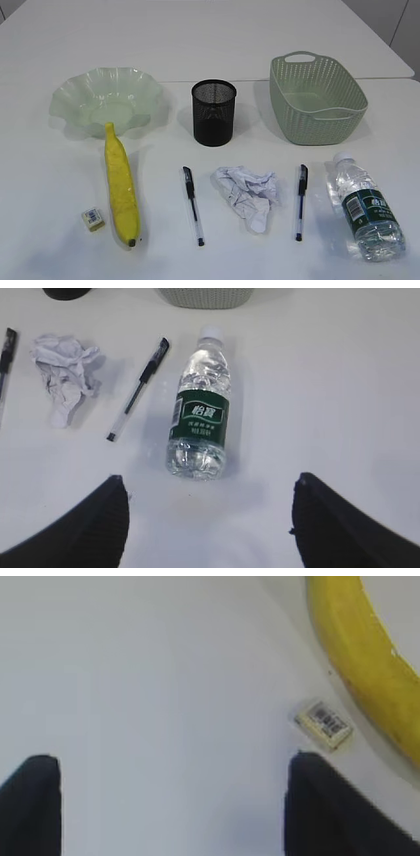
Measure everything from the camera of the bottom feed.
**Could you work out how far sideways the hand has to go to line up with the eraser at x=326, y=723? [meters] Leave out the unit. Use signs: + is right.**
0.104

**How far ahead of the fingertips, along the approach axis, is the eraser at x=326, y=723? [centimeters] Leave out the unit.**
27.3

